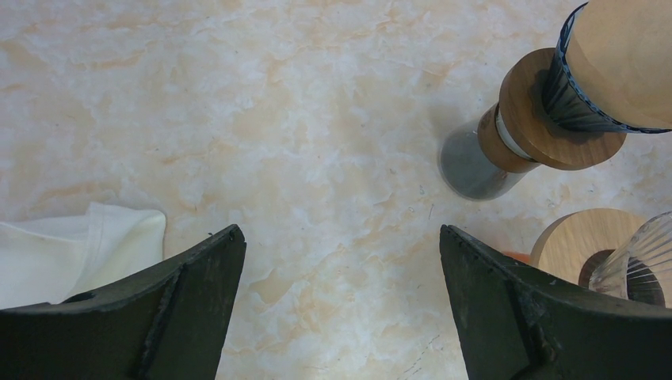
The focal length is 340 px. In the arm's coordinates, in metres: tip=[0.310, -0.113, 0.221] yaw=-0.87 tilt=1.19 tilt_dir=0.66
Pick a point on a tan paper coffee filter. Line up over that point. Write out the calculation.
Tan paper coffee filter: pixel (619, 51)
Spot straight below the gripper: (324, 274)
Error right in the image ≈ 0.140 m
Error up in the image ≈ 0.093 m
Image right, in the arm's axes = (cos(yaw), sin(yaw)) = (cos(-0.87), sin(-0.87)) = (0.645, -0.764)
Image up, in the arm's axes = (-sin(yaw), cos(yaw)) = (0.764, 0.645)
Move = error right × image right + error up × image up = 0.140 × (0.645, -0.764) + 0.093 × (0.764, 0.645) = (0.161, -0.047) m
New position = tip + move = (0.310, -0.113) + (0.161, -0.047) = (0.471, -0.160) m
Distance to move = √(0.161² + (-0.047)²) = 0.168 m
Lined up to begin with (within 0.02 m)? 0.168 ≥ 0.02, so no
